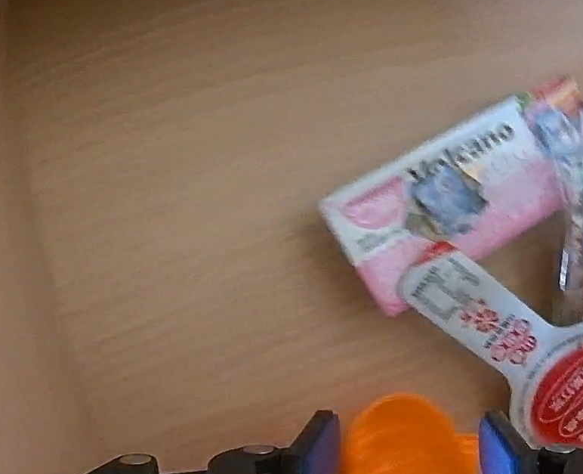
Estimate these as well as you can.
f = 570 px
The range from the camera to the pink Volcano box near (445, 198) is 19 cm.
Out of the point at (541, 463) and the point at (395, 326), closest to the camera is the point at (541, 463).
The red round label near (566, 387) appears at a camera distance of 19 cm.
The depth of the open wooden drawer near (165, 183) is 19 cm.
